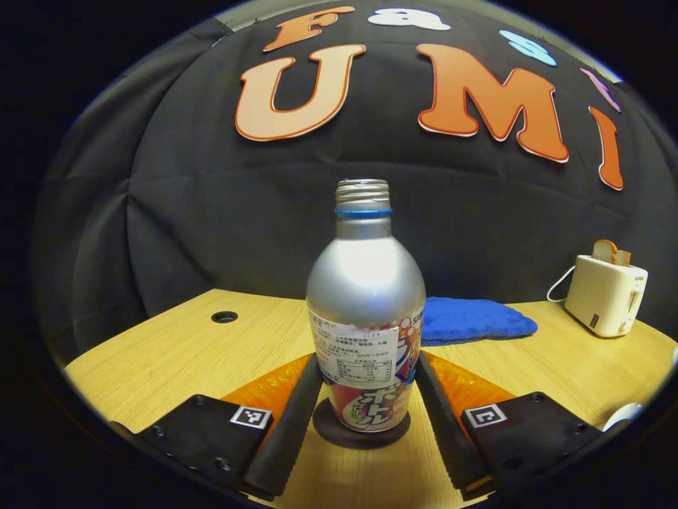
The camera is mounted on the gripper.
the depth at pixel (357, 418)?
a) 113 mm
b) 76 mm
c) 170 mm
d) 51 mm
a

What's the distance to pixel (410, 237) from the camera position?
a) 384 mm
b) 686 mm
a

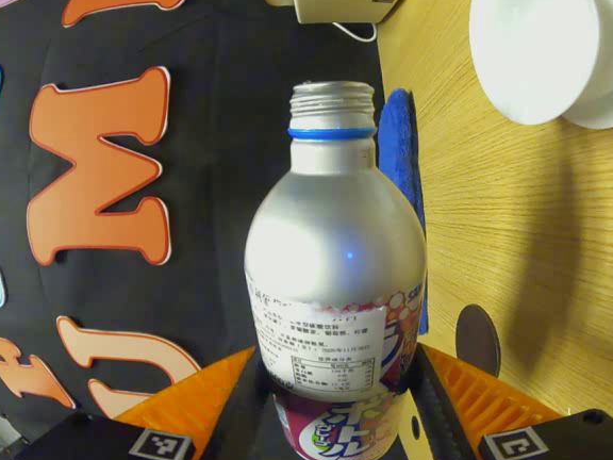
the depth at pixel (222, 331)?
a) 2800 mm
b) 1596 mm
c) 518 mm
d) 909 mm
c

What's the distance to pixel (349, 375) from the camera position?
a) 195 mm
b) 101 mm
b

